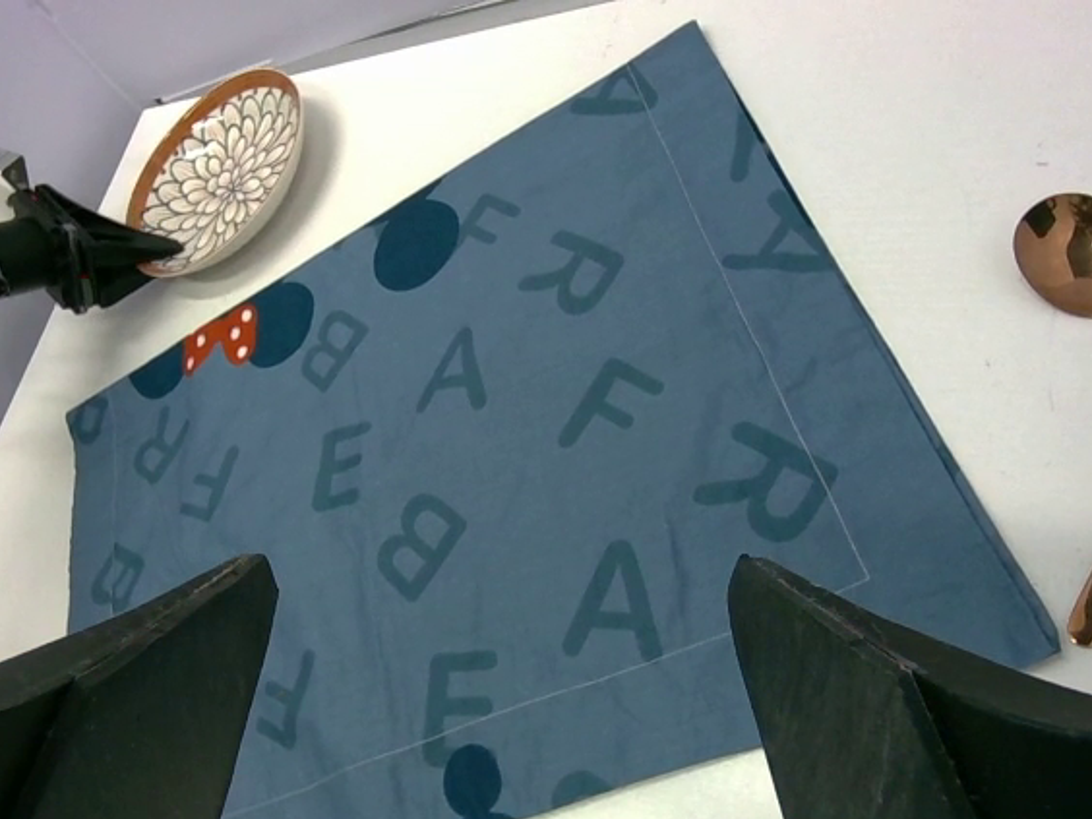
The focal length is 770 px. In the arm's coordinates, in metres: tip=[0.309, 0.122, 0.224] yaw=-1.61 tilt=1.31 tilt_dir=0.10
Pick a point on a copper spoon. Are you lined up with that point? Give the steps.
Copper spoon: pixel (1085, 254)
Spot straight below the gripper: (745, 694)
Gap right in the picture ≈ 0.160 m
Gap up in the picture ≈ 0.159 m
Picture right, in the arm's axes = (cos(yaw), sin(yaw)) = (cos(-1.61), sin(-1.61)) = (-0.039, -0.999)
Picture up, in the arm's axes = (-sin(yaw), cos(yaw)) = (0.999, -0.039)
Move = gap right * picture right + gap up * picture up = 0.160 * (-0.039, -0.999) + 0.159 * (0.999, -0.039) = (0.153, -0.166) m
Goal = tip + move = (0.309, 0.122) + (0.153, -0.166) = (0.462, -0.044) m
Length of the move = sqrt(0.153^2 + (-0.166)^2) = 0.226 m
Lined up (within 0.02 m)? 0.226 >= 0.02, so no
